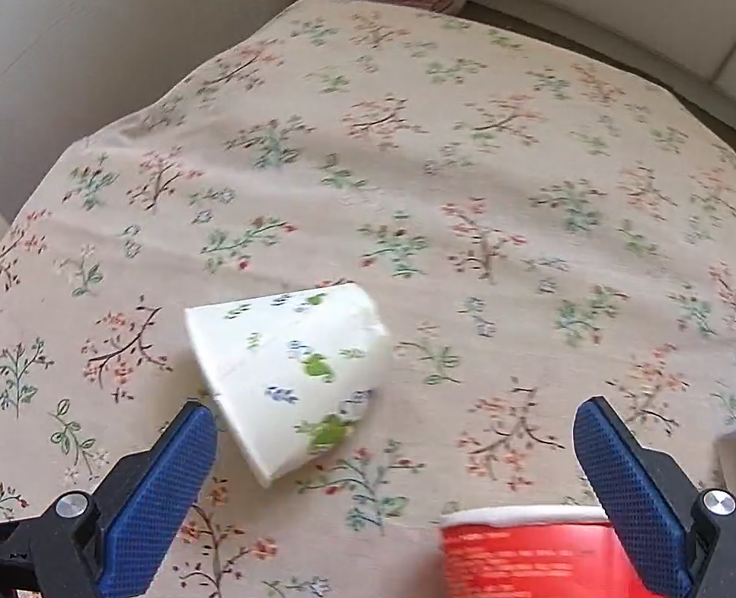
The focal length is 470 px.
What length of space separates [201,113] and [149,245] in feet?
0.361

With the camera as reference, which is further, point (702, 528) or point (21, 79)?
point (21, 79)

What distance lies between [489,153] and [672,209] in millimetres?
154

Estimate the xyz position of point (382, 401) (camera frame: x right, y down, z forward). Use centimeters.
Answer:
(0.7, 5.0, 22.7)

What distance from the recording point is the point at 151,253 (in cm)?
24.9

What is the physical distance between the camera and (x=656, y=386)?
0.785ft

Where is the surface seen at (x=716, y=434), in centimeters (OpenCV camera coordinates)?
(21.8, 8.9, 22.8)

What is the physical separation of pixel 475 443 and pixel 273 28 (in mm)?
345

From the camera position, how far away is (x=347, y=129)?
0.980 ft

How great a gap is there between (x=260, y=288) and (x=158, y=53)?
421mm

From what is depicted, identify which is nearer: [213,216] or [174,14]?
[213,216]

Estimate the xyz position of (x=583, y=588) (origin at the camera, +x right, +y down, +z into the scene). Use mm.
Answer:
(73, 102, 128)

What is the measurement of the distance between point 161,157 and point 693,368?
1.224 ft

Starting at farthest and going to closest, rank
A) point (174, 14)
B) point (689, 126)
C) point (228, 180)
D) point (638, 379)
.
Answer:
1. point (174, 14)
2. point (689, 126)
3. point (228, 180)
4. point (638, 379)

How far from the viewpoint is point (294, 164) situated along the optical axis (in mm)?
284

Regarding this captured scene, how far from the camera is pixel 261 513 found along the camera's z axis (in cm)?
19.9

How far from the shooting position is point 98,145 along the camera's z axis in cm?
27.8

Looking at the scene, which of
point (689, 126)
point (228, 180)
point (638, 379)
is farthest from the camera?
point (689, 126)

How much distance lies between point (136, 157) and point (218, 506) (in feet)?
0.729

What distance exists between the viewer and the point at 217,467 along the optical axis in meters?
0.206

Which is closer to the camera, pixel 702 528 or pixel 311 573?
pixel 702 528

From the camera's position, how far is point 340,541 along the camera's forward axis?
0.197 metres

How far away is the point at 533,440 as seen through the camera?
8.77 inches
